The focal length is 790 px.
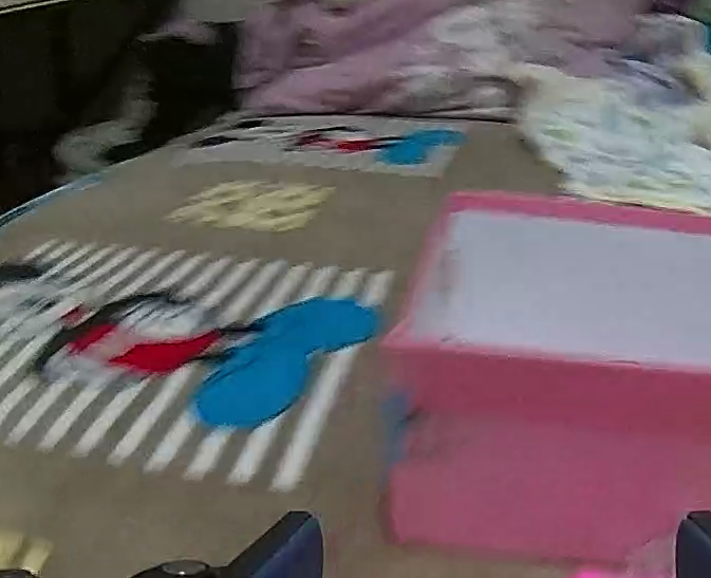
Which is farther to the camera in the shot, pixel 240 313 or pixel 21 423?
pixel 240 313

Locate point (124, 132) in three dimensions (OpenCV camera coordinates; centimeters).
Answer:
(-56.3, -37.3, 182.3)

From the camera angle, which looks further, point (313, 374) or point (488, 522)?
point (313, 374)

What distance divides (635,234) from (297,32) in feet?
3.220

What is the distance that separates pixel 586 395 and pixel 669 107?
94.7cm

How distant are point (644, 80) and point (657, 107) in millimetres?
102

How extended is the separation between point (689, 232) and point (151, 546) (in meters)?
0.366

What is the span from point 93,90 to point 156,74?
0.431 meters

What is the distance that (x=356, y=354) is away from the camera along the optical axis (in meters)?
0.535

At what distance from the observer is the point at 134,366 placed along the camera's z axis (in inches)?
20.27

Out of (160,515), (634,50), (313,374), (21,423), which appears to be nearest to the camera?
(160,515)

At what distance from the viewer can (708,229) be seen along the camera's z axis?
464 millimetres

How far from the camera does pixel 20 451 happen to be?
42.1 cm

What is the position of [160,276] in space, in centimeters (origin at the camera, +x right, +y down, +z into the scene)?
(-16.6, -1.2, 65.8)

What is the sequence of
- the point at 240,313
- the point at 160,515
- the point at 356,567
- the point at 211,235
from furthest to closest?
the point at 211,235, the point at 240,313, the point at 160,515, the point at 356,567

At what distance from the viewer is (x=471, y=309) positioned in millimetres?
526

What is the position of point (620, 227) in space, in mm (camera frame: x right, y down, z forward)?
(166, -40, 479)

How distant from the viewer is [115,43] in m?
1.941

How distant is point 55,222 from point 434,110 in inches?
25.69

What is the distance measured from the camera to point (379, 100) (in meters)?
1.239

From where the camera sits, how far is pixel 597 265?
49.2cm

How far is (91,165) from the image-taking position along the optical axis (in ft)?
5.456

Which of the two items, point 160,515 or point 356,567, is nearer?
point 356,567
